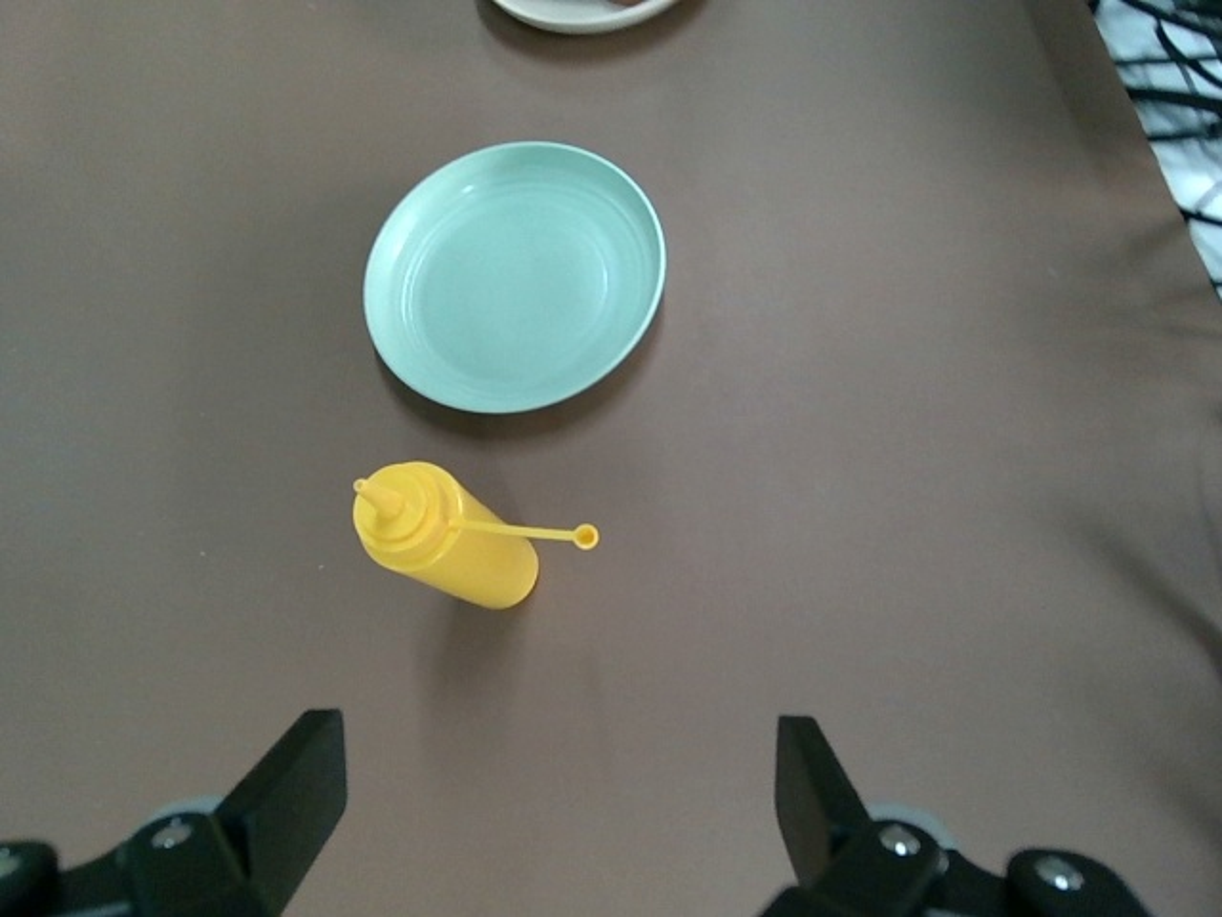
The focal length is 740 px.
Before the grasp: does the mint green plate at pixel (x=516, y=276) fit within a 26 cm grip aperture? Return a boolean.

True

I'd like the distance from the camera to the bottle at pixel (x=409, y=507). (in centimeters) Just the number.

29.9

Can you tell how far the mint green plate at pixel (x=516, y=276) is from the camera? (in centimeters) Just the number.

49.6

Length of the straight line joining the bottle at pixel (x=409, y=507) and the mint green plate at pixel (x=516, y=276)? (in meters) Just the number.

0.244

